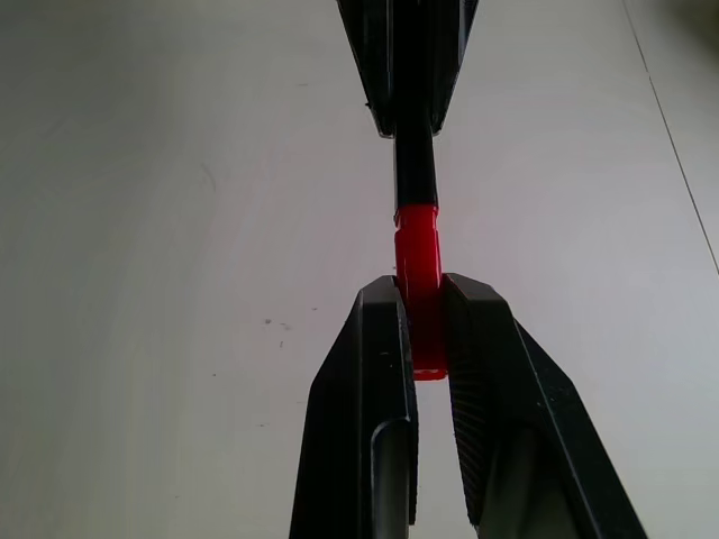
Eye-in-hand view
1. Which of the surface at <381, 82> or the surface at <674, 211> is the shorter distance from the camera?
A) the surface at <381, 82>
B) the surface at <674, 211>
A
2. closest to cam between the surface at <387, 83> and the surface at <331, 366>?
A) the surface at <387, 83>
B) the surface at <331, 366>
B
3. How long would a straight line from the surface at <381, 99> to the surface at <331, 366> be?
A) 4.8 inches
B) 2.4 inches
B
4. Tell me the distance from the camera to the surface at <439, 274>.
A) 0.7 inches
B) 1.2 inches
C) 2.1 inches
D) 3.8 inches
D
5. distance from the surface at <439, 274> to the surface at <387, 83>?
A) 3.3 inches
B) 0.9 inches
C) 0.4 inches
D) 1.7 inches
D
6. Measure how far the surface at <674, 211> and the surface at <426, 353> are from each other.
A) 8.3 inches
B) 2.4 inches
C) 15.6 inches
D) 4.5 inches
A
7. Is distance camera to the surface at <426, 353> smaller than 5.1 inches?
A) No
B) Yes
B
